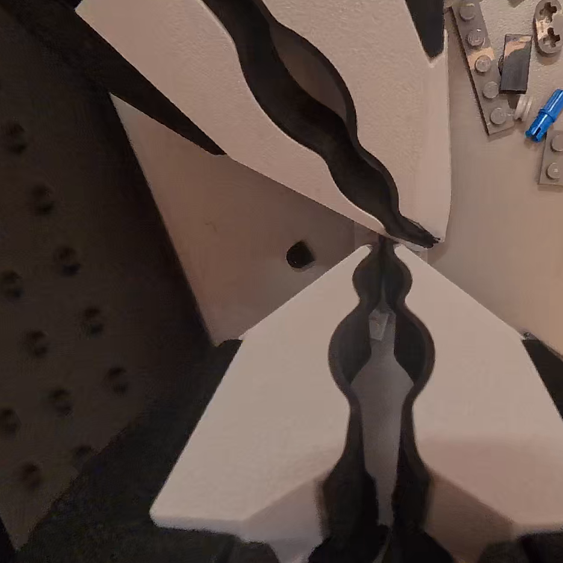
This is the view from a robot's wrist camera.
**Please tell me the depth of the point at (202, 3) as seen from the camera. Answer in a sentence.**
The point at (202, 3) has a depth from the camera of 9.9 cm.

**Can you tell me which is farther away, the point at (539, 313) or the point at (157, 250)? Answer in a sentence.**
Ranking the point at (539, 313) and the point at (157, 250) by depth, the farther comes out as the point at (157, 250).

**Is the point at (285, 533) more in the foreground than the point at (347, 370)? (yes/no)**
Yes

**Give the depth of the point at (321, 550) relative to the camera. Answer in a sentence.**
The point at (321, 550) is at a depth of 17.2 cm.

